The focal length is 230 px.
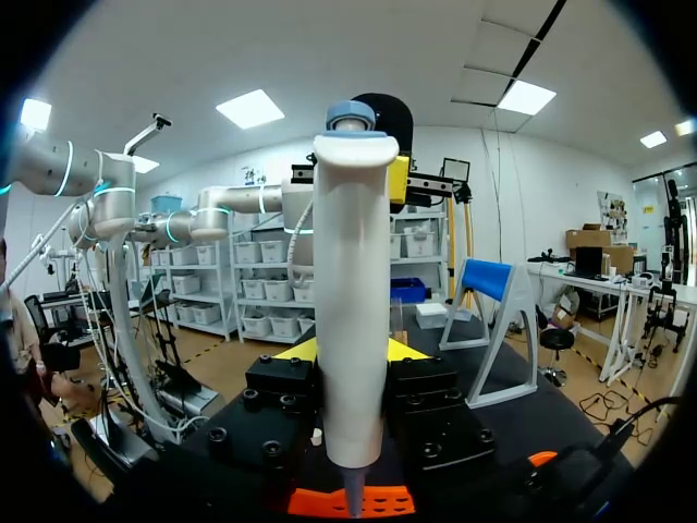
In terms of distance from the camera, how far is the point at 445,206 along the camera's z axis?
209.5 centimetres

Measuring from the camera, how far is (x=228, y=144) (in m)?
2.672

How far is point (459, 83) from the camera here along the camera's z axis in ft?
5.314

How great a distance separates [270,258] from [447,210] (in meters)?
1.870

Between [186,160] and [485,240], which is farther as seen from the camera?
[186,160]

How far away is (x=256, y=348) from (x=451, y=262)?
2.251 meters

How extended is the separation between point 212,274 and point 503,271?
358.1 cm

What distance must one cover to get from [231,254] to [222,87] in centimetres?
184.5

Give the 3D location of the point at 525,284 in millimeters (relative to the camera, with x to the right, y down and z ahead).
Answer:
(288, 51, 302)

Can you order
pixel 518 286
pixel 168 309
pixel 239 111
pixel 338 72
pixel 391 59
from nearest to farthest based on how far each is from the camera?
pixel 518 286
pixel 391 59
pixel 338 72
pixel 239 111
pixel 168 309

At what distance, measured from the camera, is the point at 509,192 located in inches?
95.50

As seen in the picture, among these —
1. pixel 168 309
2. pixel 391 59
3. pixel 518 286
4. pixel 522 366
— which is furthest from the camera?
pixel 168 309

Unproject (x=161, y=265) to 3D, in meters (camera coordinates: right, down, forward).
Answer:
(-3.043, 0.178, 2.719)

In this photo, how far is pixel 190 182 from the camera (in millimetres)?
3144

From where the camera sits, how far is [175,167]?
2936 millimetres

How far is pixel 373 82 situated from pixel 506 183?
2.083 meters

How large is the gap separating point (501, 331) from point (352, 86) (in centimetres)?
234.5

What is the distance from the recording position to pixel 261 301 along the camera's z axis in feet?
7.811

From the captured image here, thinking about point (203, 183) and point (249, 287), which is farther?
point (203, 183)

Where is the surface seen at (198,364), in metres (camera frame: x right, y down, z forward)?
(-1.561, 1.117, 1.743)

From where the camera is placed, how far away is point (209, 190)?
67.0cm

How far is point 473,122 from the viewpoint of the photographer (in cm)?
232.9

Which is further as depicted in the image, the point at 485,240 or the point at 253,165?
the point at 253,165
